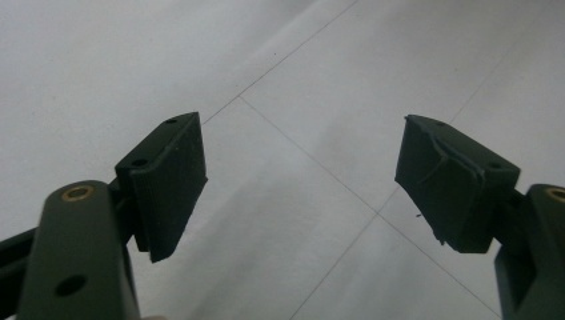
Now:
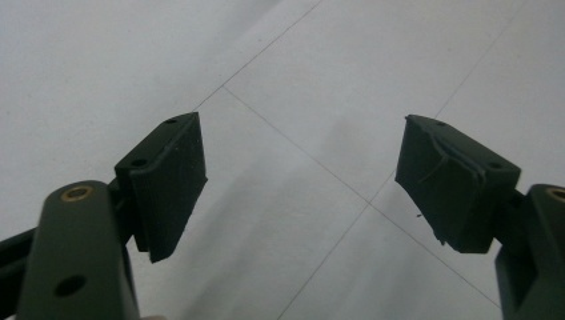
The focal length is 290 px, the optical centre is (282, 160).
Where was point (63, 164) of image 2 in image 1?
[83, 164]
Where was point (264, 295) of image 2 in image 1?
[273, 298]
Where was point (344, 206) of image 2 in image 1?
[353, 214]
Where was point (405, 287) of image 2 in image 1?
[412, 296]
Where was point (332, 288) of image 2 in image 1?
[340, 294]
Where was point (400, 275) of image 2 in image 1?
[407, 284]
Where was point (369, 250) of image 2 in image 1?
[377, 258]
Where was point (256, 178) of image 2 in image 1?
[268, 184]
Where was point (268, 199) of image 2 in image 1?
[279, 205]
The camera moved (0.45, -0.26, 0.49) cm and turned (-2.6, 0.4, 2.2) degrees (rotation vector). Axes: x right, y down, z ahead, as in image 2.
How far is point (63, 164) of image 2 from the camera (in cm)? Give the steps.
Same point in image 1: (83, 164)
Lens distortion: small
With the camera's turn undone = (83, 164) rotated by (2.6, -0.4, -2.2) degrees = (80, 159)
Shift in x = 80 − 63 = 17 px
Pixels from centre = 80 − 282 = -202 px
Depth = (focal length × move right − pixels from centre × move ahead) ÷ shift = (290 × 0.45 − (-202) × 0.49) ÷ 17 = (130.5 − (-98.98)) ÷ 17 = 229.48 ÷ 17 = 13.5 cm
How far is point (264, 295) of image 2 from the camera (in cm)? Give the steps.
Same point in image 1: (273, 298)
Lens distortion: small
With the camera's turn undone = (273, 298) rotated by (2.6, -0.4, -2.2) degrees = (276, 282)
Shift in y = 282 − 295 = -13 px
Pixels from centre = 282 − 160 = 122 px
Depth = (focal length × move down − pixels from centre × move ahead) ÷ shift = (290 × (-0.26) − 122 × 0.49) ÷ (-13) = (-75.4 − 59.78) ÷ (-13) = -135.18 ÷ (-13) = 10.4 cm
